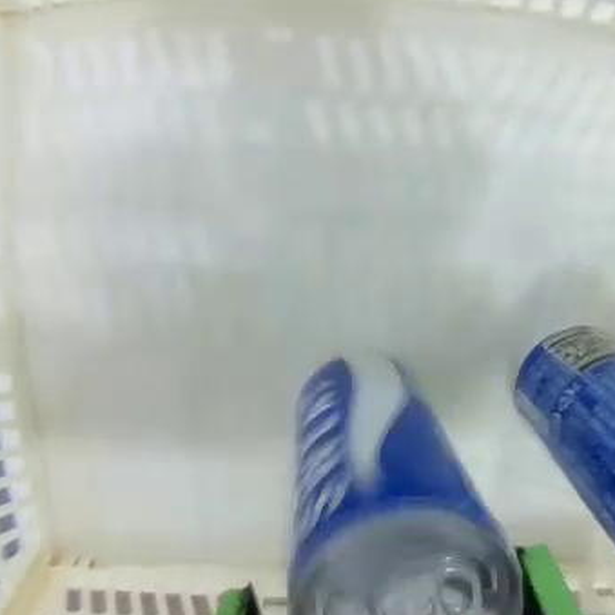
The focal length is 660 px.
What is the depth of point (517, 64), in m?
0.219
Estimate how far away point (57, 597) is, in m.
0.256
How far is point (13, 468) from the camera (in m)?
0.250
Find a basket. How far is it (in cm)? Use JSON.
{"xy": [93, 185], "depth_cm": 23.0}
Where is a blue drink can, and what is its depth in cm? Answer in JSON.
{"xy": [403, 574], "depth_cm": 14.0}
